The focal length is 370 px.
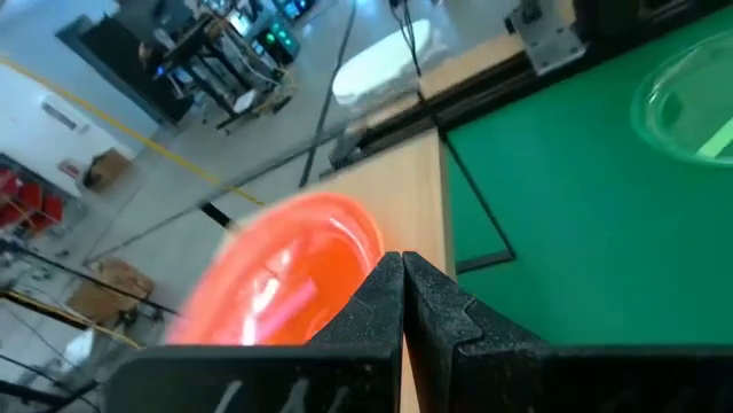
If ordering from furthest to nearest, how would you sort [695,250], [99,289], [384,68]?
[99,289]
[384,68]
[695,250]

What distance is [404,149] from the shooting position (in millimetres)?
236

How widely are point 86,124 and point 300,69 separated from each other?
3.65 metres

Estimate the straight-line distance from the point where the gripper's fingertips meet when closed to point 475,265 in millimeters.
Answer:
235

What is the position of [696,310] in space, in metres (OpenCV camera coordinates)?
(0.197, 0.060, 0.221)

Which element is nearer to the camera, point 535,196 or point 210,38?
point 535,196

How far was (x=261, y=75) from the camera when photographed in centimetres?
378.1

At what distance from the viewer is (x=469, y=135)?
44.0 cm

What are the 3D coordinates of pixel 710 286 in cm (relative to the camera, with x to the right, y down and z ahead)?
(20.8, 4.6, 22.3)

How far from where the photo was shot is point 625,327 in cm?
23.6

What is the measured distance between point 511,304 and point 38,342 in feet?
13.29

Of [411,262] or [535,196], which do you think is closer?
[411,262]

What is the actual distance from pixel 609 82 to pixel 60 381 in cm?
329.4

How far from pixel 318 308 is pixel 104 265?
308.8 cm

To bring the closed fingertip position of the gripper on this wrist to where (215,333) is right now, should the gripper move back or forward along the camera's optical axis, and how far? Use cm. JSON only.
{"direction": "forward", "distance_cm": 9.7}

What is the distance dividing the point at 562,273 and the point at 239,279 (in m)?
0.23

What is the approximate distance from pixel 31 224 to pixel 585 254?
6098mm

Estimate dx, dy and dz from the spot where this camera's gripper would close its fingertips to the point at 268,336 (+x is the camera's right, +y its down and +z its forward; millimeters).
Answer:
(-64, 49, 89)

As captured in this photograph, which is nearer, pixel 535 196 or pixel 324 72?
pixel 535 196

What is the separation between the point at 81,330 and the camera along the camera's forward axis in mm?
2672

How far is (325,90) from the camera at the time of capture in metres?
3.11

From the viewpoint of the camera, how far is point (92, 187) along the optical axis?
5.35m

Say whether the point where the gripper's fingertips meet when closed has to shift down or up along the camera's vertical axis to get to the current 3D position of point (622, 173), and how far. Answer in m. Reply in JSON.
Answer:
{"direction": "up", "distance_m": 0.049}

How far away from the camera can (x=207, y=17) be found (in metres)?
3.31

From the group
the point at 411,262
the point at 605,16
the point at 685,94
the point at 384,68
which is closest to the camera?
the point at 411,262

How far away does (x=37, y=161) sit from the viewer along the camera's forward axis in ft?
15.81

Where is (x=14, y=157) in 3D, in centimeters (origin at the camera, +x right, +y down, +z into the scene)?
(-446.9, -65.9, 462.3)
